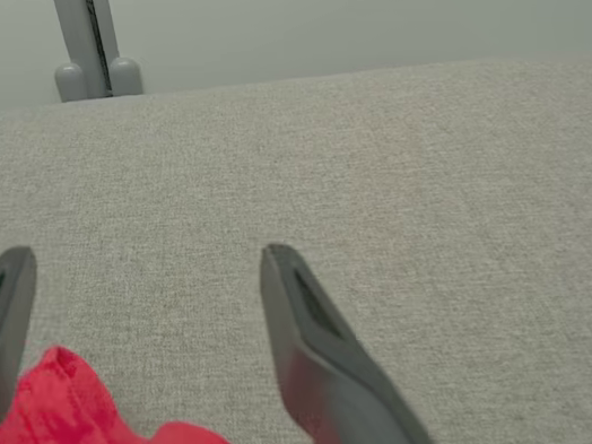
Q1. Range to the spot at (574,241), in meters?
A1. Somewhere near 0.261 m.

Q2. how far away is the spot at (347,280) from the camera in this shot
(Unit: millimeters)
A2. It's 237 mm away.

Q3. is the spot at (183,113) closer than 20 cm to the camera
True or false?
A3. false

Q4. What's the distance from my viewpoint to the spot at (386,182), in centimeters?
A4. Roughly 28.6 cm.

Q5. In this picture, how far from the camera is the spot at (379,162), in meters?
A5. 0.300 m.

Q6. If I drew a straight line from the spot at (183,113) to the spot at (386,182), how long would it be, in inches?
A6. approx 5.3 in

